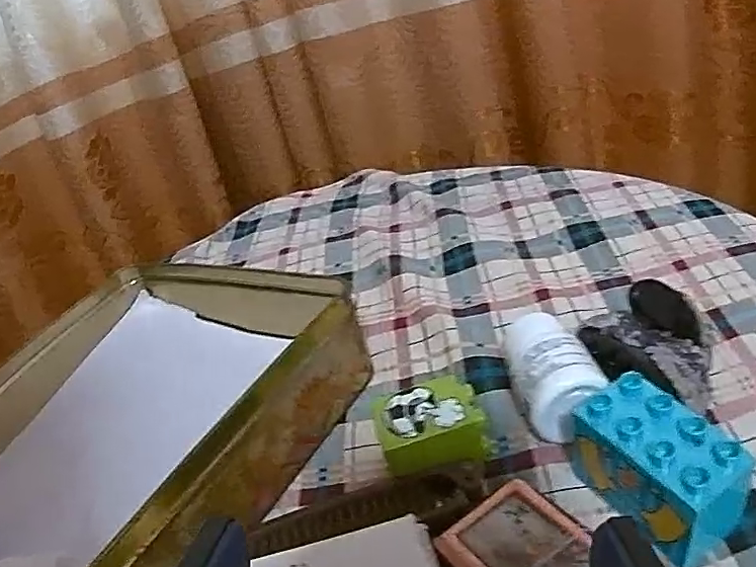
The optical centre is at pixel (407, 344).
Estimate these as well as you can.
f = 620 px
Hey, could you tell me where the white bottle sits relative to the gripper camera? Give me x, y, z in centimeters, with the axes defined as x right, y down, z forward.
5.3, 0.3, 24.4
How is the black pouch positioned relative to the camera? Give its x, y, z in centimeters, where the axes are x right, y down, z forward.
10.3, -1.2, 25.6
